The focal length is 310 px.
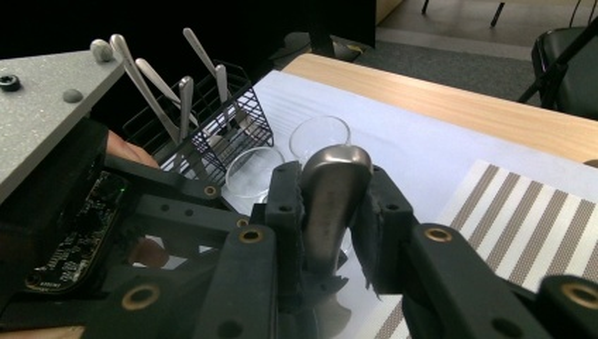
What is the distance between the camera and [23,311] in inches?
3.63

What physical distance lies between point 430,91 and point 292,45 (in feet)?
4.725

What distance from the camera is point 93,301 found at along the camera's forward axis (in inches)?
4.02

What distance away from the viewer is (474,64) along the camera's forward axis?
1446mm

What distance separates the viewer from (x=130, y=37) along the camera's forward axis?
3.606 feet

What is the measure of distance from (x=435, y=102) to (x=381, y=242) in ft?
1.539

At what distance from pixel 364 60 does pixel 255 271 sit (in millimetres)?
1804

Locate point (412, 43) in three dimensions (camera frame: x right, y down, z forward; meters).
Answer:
(0.632, -0.694, 1.689)

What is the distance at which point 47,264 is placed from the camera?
0.099m

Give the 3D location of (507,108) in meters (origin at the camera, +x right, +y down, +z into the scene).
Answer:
(0.303, -0.088, 0.442)

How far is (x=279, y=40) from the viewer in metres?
1.698

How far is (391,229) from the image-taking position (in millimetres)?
78

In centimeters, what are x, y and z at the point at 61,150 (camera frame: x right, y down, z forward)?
(-6.9, -0.5, 8.8)

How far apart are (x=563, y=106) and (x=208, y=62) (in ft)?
2.556

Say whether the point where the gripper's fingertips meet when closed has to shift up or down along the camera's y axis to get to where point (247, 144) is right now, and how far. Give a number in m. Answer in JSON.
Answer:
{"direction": "up", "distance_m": 0.042}

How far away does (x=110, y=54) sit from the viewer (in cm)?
8.9

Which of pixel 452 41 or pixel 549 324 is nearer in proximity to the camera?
pixel 549 324

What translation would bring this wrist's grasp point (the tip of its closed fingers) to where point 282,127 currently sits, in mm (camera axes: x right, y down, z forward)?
(-35, -75, 402)

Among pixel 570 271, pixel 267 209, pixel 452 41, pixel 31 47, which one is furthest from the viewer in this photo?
pixel 452 41

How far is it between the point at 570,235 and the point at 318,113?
0.355 meters

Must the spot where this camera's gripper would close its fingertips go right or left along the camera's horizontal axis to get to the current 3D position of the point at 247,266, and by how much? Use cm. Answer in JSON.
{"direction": "left", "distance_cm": 1.9}

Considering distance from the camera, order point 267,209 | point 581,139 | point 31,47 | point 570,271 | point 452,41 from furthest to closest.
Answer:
point 452,41 > point 31,47 > point 581,139 > point 570,271 > point 267,209

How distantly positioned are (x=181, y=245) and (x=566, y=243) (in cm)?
35.3

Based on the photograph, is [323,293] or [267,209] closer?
[267,209]

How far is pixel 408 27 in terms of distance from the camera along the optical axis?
70.56 inches

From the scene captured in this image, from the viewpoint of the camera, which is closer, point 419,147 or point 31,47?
point 419,147

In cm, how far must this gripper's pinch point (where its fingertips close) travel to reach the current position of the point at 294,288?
4.0
